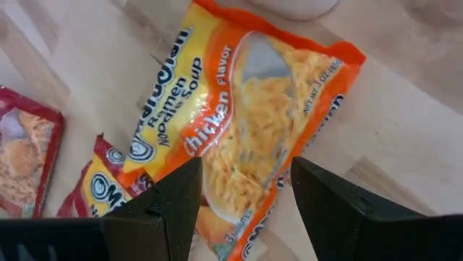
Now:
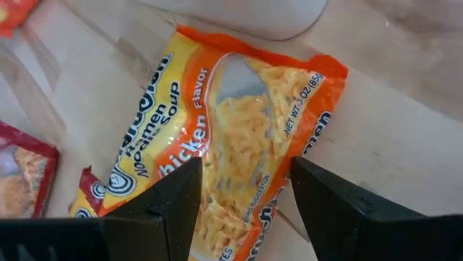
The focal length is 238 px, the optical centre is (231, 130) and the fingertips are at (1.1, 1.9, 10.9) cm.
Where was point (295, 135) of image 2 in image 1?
[312, 115]
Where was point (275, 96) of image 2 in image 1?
[297, 78]
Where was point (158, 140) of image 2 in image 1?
[182, 113]
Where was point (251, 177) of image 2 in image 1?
[272, 150]
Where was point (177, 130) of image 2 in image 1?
[199, 104]
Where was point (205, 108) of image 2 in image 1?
[229, 85]
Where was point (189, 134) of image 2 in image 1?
[212, 109]
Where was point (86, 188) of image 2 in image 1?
[101, 154]
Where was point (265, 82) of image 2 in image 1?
[289, 64]
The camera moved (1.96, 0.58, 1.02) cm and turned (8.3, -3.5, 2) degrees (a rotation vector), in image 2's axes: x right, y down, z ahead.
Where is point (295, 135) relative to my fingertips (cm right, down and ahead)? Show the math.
Match in image 1: (312, 115)
Lens distortion: small
Corrected for the turn = (312, 115) rotated by (-8.3, 3.5, -2) degrees = (329, 146)
Shift in x = 329 - 295 = 34 px
Pixels from centre = 329 - 231 = 98 px
Depth = (focal length * move right - pixels from centre * move ahead) / shift = (238 * 1.96 - 98 * 1.02) / 34 = (466.48 - 99.96) / 34 = 366.52 / 34 = 10.8 cm
Right of the camera = (x - centre x) * depth / focal length = (295 - 231) * 10.8 / 238 = 2.9 cm
Down from the camera = (y - centre y) * depth / focal length = (135 - 130) * 10.8 / 238 = 0.2 cm
From the fingertips = (right, down, depth) - fingertips = (2.9, 0.2, 10.8) - (1.1, 1.9, 10.9) = (1.8, -1.7, -0.1) cm
Between the fingers? maybe
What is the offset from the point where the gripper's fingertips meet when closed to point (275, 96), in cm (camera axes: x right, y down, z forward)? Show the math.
Match in image 1: (297, 78)
Lens distortion: small
Corrected for the turn = (297, 78) rotated by (-8.3, 3.5, -2) degrees = (310, 110)
Shift in x = 310 - 275 = 35 px
Pixels from centre = 310 - 231 = 79 px
Depth = (focal length * move right - pixels from centre * move ahead) / shift = (238 * 1.96 - 79 * 1.02) / 35 = (466.48 - 80.58) / 35 = 385.9 / 35 = 11.0 cm
Right of the camera = (x - centre x) * depth / focal length = (275 - 231) * 11.0 / 238 = 2.0 cm
Down from the camera = (y - centre y) * depth / focal length = (96 - 130) * 11.0 / 238 = -1.6 cm
From the fingertips = (right, down, depth) - fingertips = (2.0, -1.6, 11.0) - (1.1, 1.9, 10.9) = (0.9, -3.5, 0.1) cm
Between the fingers? no
